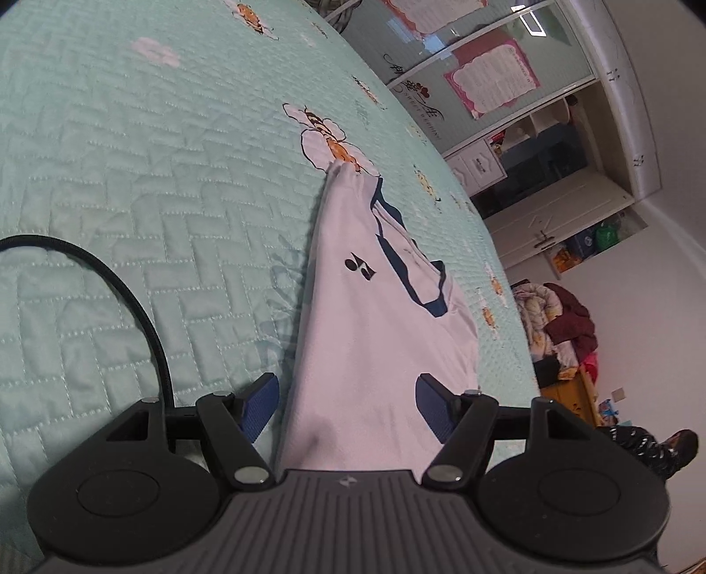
* **the small black chest logo at [359, 265] observed depth (cm):** 27.1
* **the spot at [219, 95] rearward offset from the spot at [288, 498] (cm):** 17.5
* **depth to the white T-shirt at [370, 318] (cm):** 24.4
* **farthest of the mint quilted bedspread at [131, 198] and the spot at [238, 149]:** spot at [238, 149]
* **estimated depth of the spot at [376, 136] (cm):** 59.2
